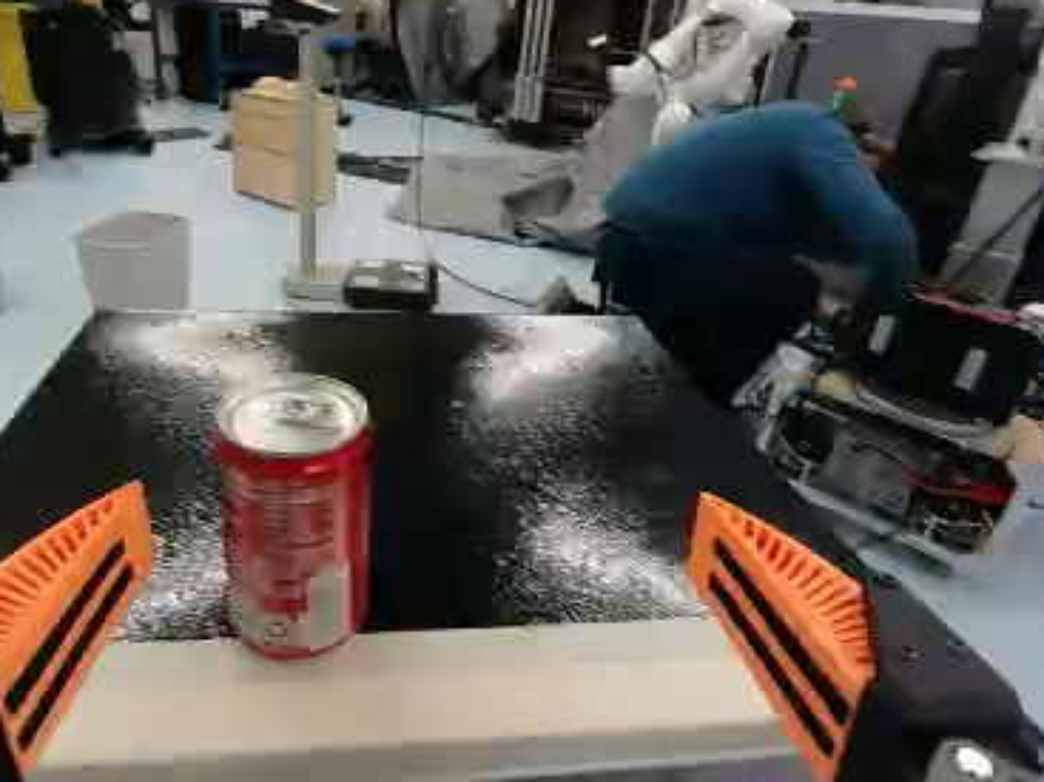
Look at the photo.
- How far away from the viewer does the red drink can at (297, 516) sit? Use cm. Leave out the unit.
= 26.1
- The red drink can at (297, 516) — how long is it? Use cm. Leave out the unit.
= 11.7
- How far should the jaws open to grab the red drink can at (297, 516)? Use cm. Leave out the unit.
= 5.7
